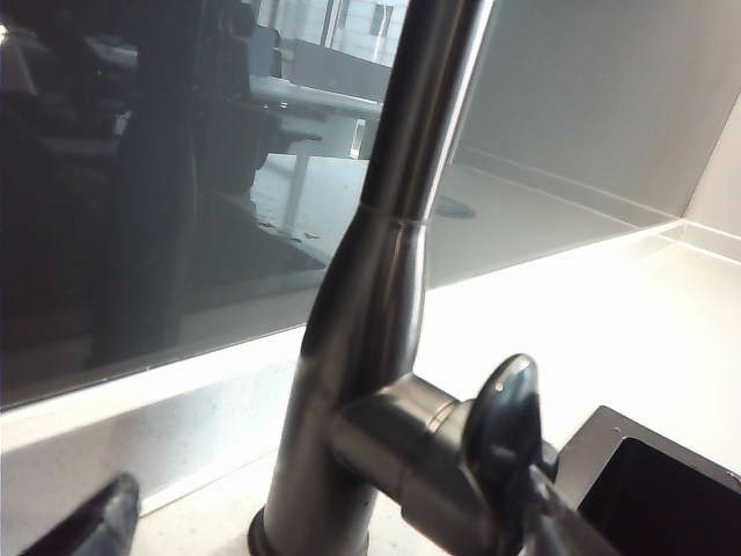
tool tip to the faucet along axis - 5.6 centimeters
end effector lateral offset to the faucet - 0.5 centimeters to the right
